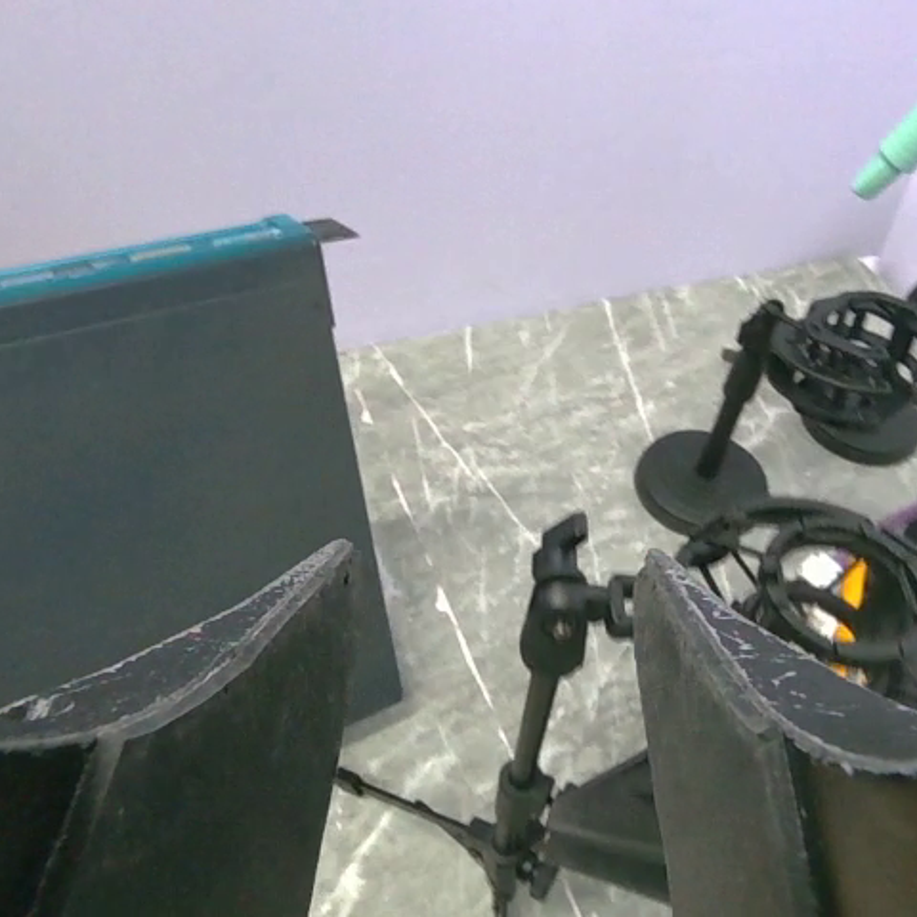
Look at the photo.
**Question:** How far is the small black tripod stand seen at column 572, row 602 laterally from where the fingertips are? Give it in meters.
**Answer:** 0.017 m right

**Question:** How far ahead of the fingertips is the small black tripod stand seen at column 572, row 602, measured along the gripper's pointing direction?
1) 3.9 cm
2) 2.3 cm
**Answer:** 1) 3.9 cm

